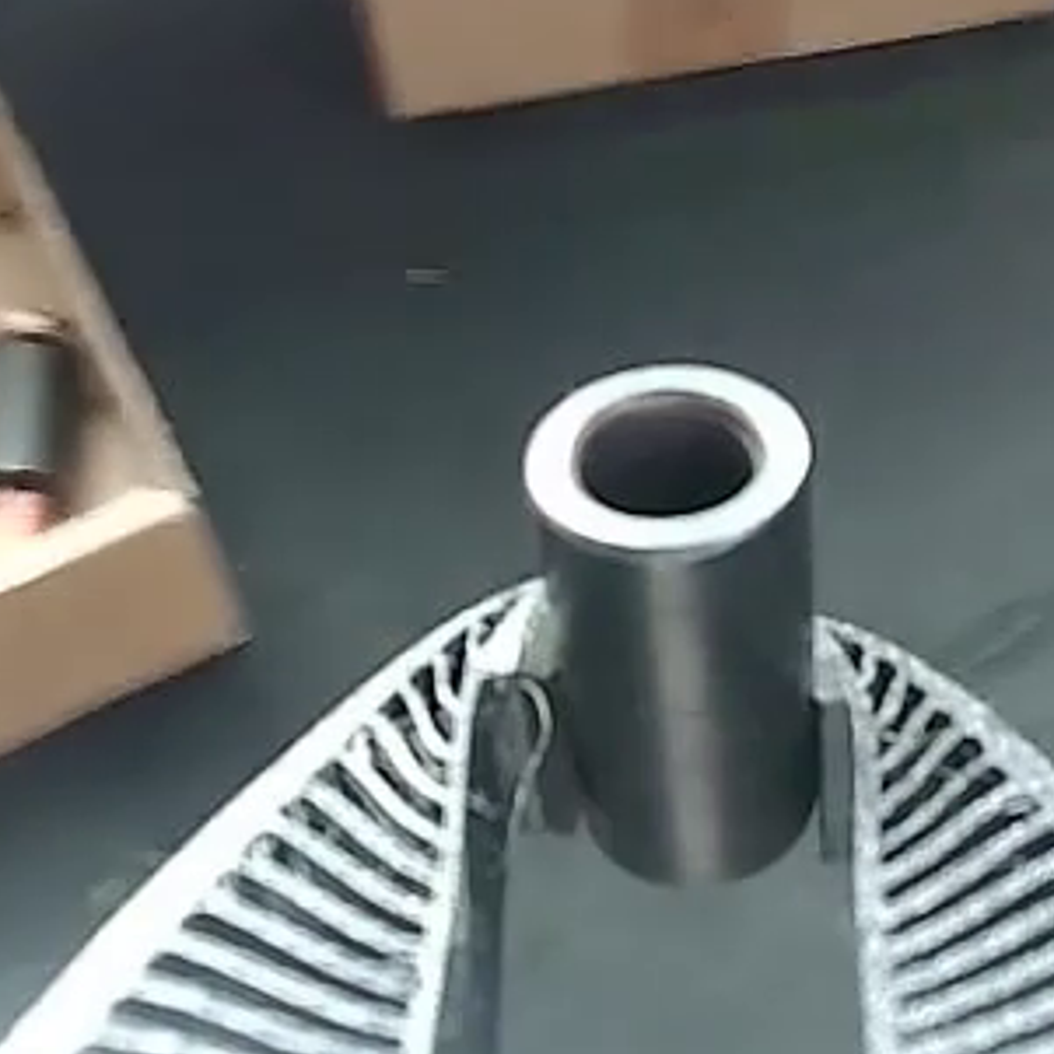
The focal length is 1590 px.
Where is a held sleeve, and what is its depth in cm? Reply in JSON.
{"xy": [677, 723], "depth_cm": 11.4}
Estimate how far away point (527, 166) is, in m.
0.401
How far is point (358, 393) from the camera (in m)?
0.346
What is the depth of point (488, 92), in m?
0.413
